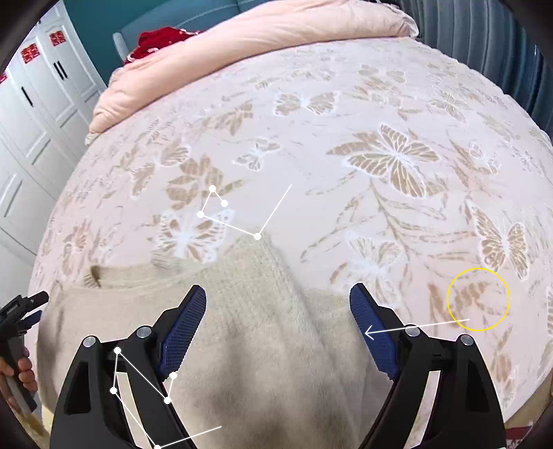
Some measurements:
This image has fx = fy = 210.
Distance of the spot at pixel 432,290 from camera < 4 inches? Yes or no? no
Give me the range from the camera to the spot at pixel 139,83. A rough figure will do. 23 inches
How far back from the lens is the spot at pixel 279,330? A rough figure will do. 6 inches
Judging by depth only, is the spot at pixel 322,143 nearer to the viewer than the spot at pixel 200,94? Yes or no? yes
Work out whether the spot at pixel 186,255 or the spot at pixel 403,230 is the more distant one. the spot at pixel 186,255
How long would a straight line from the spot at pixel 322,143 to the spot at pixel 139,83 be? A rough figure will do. 34 inches
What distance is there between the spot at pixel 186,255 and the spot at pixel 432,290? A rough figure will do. 10 inches
